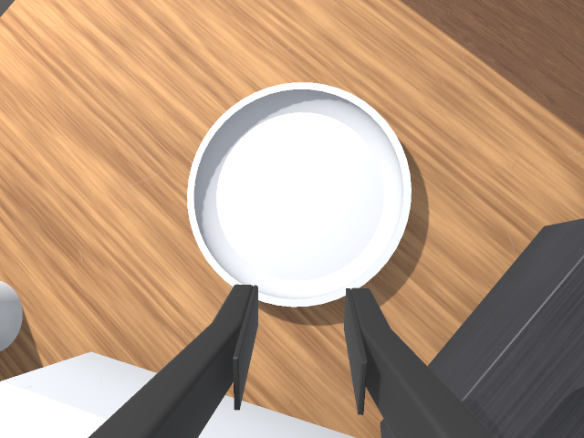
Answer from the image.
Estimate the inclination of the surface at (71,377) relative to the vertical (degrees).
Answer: 0°
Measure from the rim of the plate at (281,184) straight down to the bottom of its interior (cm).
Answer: 1.2 centimeters
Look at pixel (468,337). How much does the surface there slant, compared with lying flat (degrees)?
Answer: 90°
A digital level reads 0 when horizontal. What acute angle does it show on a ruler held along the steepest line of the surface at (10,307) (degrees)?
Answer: 85°
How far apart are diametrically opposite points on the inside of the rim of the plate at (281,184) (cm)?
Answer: 12.2 centimeters
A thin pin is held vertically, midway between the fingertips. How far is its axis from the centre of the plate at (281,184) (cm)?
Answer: 5.8 centimeters
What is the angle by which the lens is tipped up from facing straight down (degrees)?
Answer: 11°
